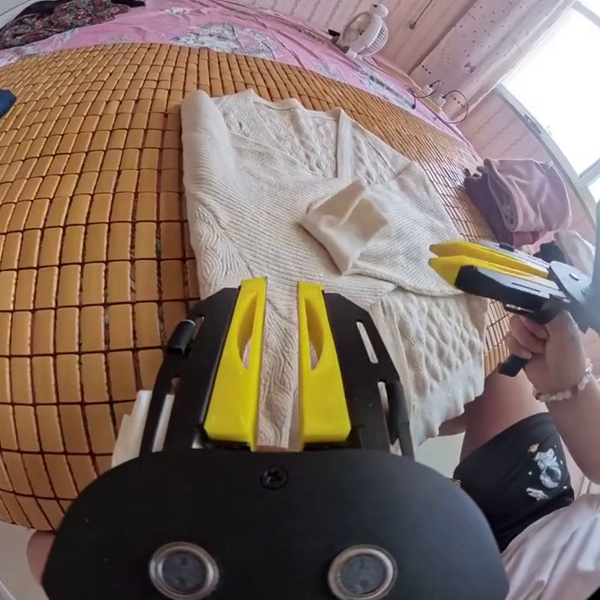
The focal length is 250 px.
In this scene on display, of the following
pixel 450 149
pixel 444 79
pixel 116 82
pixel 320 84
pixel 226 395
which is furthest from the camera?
pixel 444 79

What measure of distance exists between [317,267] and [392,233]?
0.161m

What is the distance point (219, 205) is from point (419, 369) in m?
0.295

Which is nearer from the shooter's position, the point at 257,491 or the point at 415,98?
the point at 257,491

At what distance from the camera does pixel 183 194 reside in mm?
243

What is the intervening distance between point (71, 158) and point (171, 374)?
32.6 centimetres

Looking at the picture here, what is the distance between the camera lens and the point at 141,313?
189 millimetres

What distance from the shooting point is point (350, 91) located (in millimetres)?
585

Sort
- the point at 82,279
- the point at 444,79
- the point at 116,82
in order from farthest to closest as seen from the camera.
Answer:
the point at 444,79 > the point at 116,82 > the point at 82,279

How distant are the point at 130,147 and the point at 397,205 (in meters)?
0.417

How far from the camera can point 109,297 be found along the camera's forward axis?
0.180 m

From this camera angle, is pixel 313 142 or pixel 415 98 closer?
pixel 313 142

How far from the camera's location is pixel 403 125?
0.646 m

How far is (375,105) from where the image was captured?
616 mm

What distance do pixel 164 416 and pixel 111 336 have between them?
0.160 m

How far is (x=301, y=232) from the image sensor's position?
280 mm

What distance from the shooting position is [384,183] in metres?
0.420

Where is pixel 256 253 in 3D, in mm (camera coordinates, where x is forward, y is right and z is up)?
(245, -43, 46)

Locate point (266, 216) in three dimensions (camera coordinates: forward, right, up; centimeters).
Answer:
(26.6, -3.7, 9.1)

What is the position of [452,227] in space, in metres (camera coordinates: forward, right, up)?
(0.472, 0.331, 0.148)

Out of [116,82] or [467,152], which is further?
[467,152]

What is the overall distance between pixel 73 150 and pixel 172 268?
8.83 inches

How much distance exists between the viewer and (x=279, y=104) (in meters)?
0.384
